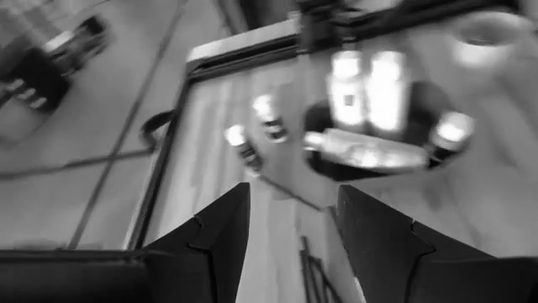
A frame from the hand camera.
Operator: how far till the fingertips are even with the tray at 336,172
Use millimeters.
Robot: Approx. 281 mm.
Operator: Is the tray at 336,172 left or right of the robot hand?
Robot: Right.
